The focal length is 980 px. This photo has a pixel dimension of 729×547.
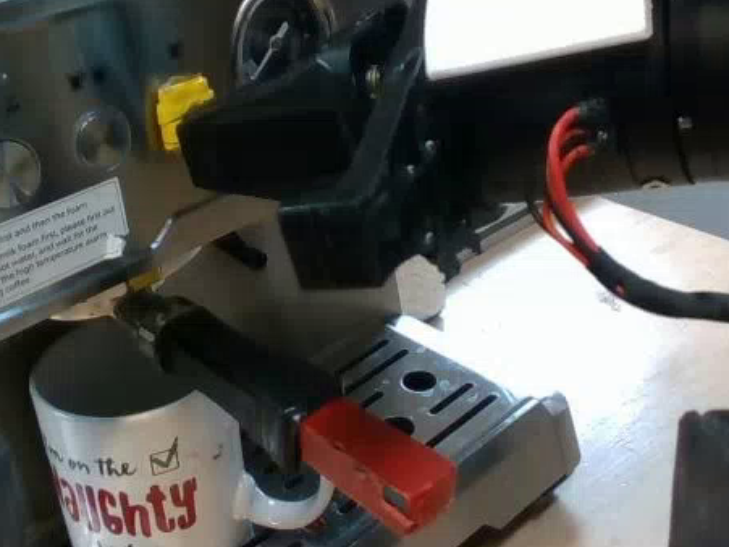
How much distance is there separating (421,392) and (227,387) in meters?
0.234

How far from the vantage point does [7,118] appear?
0.264 m

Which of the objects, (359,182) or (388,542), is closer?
(359,182)

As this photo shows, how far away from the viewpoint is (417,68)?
0.842 feet

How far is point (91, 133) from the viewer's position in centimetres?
28.5

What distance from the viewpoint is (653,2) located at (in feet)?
0.800

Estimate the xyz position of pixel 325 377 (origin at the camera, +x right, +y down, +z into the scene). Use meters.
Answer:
(-0.012, 0.033, 0.304)

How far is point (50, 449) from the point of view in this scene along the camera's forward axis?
1.288 ft

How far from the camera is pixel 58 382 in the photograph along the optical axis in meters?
0.390

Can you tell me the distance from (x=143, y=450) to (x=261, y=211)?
0.107 meters

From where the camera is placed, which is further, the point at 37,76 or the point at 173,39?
the point at 173,39

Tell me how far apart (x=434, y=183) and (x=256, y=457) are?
0.879 ft

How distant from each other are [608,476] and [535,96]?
340 millimetres

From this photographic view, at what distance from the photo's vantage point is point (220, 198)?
0.332 m

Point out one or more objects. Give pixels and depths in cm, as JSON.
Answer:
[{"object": "mug", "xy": [138, 489], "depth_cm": 38.6}, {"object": "metal holder", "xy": [243, 377], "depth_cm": 30.6}]

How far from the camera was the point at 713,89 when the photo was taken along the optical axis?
0.244 m

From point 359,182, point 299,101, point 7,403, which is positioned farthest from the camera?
point 7,403

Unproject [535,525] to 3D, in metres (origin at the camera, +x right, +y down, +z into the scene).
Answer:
(0.089, 0.131, 0.516)
